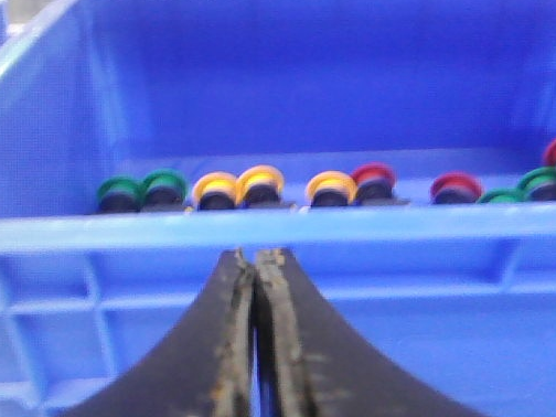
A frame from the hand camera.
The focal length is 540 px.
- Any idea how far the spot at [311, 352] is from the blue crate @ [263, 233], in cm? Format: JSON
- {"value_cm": 9.1}
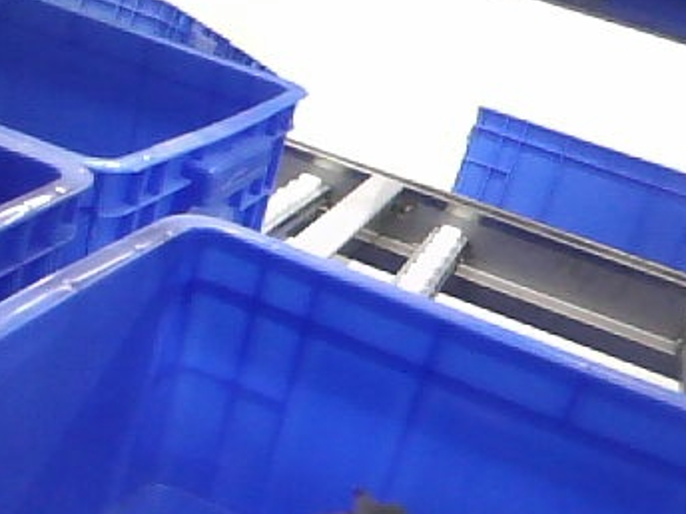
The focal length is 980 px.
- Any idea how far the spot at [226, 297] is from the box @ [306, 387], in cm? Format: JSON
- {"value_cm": 6.1}
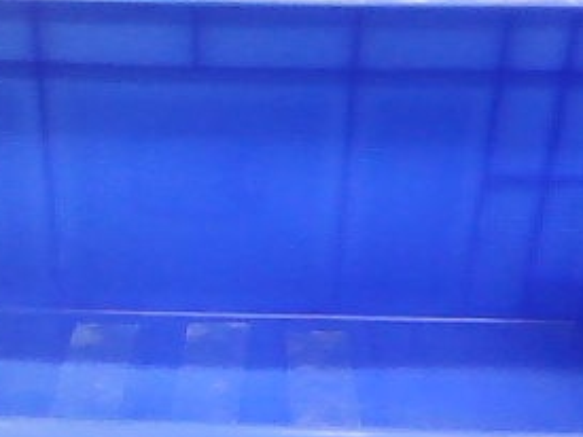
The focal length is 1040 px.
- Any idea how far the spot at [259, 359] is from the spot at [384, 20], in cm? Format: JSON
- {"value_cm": 16.3}
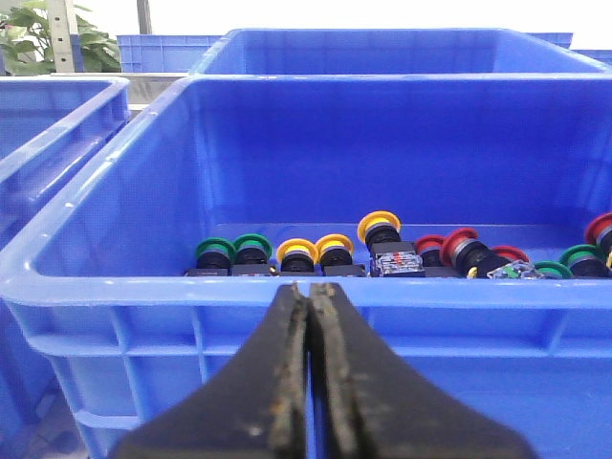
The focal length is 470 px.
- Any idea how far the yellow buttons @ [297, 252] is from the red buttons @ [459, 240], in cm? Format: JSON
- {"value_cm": 13.7}
